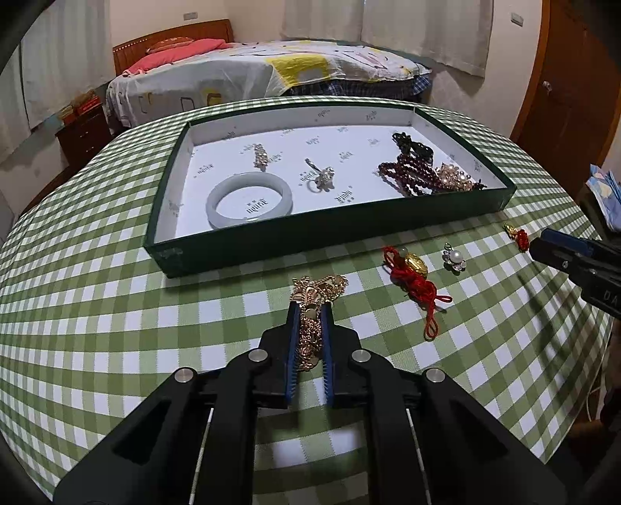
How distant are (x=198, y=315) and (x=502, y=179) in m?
0.310

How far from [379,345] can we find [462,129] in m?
0.473

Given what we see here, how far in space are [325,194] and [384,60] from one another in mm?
1295

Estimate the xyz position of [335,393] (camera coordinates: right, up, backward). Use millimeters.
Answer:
(7, -42, -62)

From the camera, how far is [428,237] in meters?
0.173

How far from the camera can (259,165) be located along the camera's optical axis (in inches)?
8.84

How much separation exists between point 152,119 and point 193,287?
4.054 ft

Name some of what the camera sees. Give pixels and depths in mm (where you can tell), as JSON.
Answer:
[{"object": "black hair tie", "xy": [413, 145]}, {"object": "small gold brooch", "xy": [261, 155], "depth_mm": 235}, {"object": "dark red bead bracelet", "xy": [407, 175]}, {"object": "gold chain necklace", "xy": [316, 307]}, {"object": "red-corded gold charm", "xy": [413, 272], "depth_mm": 138}, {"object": "pale jade bangle", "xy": [249, 199]}]

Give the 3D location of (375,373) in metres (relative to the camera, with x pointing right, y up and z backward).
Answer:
(0.020, -0.039, -0.066)

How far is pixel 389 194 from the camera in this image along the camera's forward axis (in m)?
0.202

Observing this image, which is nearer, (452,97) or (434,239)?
(434,239)

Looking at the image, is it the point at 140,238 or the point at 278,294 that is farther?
the point at 140,238

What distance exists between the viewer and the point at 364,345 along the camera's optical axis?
12.1 centimetres

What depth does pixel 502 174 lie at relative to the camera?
0.191 m

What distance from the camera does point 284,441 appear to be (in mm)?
88

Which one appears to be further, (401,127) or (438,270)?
(401,127)

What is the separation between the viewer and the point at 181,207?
0.185 meters

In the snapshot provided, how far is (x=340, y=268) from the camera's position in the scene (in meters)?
0.153
